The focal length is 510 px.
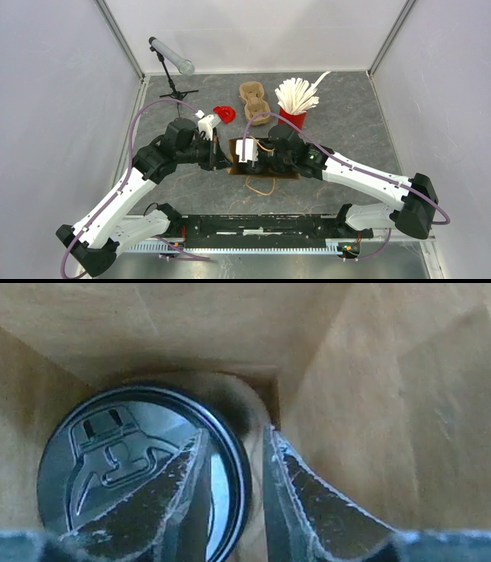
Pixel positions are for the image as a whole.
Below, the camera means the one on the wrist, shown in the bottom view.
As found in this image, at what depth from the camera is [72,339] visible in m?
0.151

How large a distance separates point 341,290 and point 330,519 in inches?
2.51

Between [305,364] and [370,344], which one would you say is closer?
[370,344]

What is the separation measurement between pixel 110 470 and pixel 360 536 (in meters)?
0.114

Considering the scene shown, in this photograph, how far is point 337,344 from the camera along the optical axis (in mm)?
142

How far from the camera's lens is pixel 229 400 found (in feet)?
0.626

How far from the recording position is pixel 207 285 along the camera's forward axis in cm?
12.0

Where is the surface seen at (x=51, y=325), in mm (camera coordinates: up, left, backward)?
(27, 54, -140)

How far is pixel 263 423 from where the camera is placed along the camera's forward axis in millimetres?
197

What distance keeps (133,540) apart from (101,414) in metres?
0.102

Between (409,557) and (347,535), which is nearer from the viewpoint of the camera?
(409,557)

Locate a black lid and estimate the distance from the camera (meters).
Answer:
(111, 455), 0.171 meters

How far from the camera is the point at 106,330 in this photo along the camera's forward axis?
146mm

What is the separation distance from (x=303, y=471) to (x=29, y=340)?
0.094 m

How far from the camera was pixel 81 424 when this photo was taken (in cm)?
17.0

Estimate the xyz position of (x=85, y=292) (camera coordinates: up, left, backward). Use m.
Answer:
(0.031, 0.038, -0.119)

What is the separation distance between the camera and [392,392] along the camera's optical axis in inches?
4.92

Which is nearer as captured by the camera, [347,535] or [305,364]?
[347,535]
